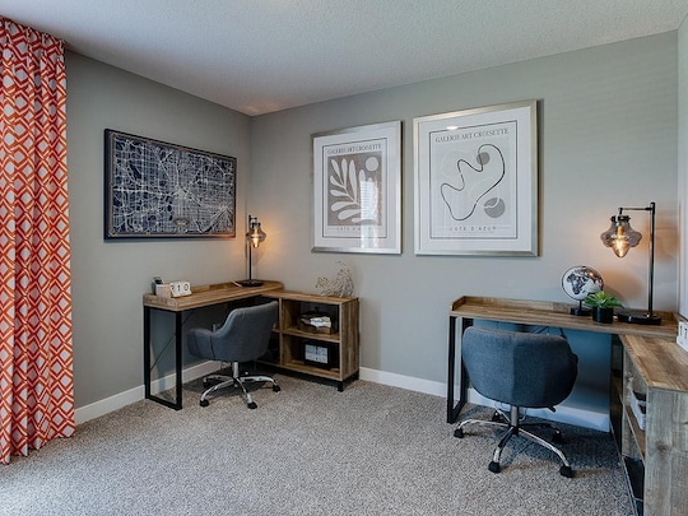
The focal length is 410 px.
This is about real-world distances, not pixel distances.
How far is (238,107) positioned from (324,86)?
1.01 metres

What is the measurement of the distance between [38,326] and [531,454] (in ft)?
10.0

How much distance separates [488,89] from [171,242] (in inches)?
110

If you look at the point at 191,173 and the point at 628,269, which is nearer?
the point at 628,269

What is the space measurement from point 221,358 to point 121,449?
0.81 meters

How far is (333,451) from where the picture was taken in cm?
246

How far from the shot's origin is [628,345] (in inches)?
80.4

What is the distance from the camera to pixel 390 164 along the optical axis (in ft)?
11.2

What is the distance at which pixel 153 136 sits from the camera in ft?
10.6

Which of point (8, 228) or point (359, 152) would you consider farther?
point (359, 152)

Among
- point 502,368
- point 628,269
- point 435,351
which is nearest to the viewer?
point 502,368

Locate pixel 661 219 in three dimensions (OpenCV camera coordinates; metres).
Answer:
(1.99, -0.24, 2.56)

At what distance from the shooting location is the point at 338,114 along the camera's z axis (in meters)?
3.69

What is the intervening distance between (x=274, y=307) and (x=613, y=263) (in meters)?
2.39

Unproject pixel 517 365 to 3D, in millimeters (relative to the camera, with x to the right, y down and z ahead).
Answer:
(928, 571, 2188)

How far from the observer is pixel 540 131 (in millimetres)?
2868

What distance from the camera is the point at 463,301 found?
305 cm

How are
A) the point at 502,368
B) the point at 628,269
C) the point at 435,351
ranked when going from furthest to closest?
the point at 435,351 > the point at 628,269 > the point at 502,368

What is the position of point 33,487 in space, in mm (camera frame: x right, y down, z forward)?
(-1588, 1172, 2085)

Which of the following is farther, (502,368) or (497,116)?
(497,116)

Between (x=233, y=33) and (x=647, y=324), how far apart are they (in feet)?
9.67

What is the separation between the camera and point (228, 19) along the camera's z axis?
2307 mm

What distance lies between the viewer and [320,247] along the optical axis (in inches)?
150
